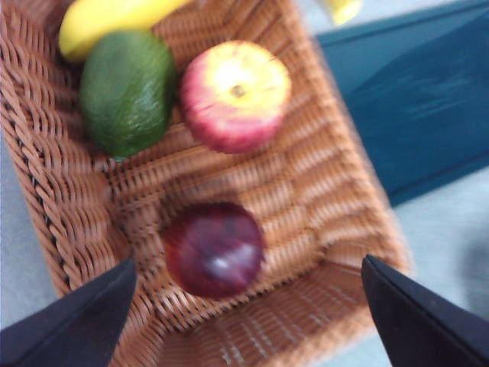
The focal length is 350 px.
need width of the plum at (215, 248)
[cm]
5.9 cm
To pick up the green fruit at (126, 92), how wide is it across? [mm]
56 mm
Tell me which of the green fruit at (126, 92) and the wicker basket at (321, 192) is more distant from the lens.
the wicker basket
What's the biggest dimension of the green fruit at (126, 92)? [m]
0.079 m
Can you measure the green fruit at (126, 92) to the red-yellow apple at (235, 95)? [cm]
6.5 cm
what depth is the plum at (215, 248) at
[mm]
192 mm
